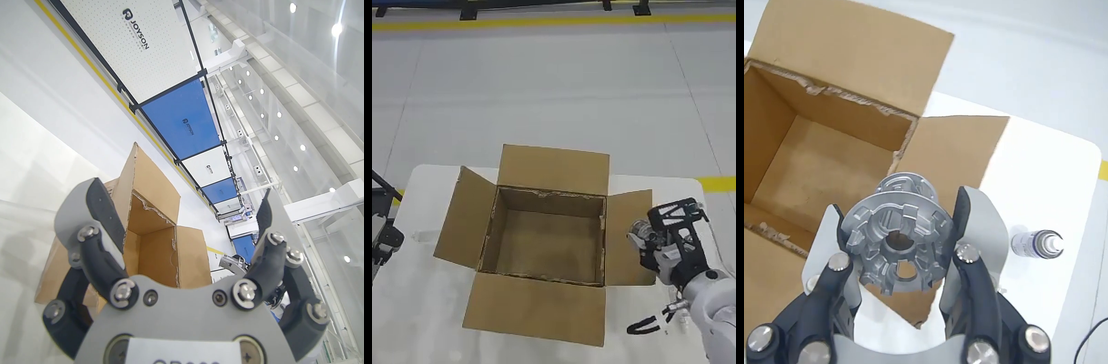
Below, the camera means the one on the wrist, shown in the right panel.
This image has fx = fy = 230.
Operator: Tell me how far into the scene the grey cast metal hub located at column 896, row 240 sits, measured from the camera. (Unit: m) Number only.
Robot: 0.111
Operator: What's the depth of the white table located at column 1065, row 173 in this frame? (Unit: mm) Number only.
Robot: 466
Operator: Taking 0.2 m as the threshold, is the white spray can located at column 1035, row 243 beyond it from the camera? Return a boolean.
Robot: True
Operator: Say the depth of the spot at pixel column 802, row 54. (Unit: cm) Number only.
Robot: 32.8
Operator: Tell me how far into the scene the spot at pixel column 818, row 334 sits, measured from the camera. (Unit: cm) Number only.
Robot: 6.0
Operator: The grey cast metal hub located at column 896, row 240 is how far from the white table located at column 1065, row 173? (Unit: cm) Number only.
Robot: 46.4
